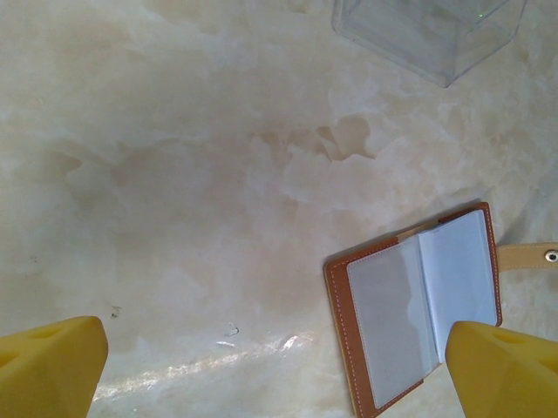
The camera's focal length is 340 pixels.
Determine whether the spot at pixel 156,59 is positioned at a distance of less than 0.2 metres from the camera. yes
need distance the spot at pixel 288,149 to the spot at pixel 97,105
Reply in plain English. It comes to 0.094 metres.
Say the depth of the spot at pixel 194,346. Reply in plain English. Roughly 0.165 metres from the viewpoint.
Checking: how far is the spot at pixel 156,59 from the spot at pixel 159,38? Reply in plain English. ~0.010 metres
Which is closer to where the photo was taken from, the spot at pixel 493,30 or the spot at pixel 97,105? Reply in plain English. The closer one is the spot at pixel 97,105.
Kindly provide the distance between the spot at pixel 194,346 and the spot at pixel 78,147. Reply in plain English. 0.104 metres or so.
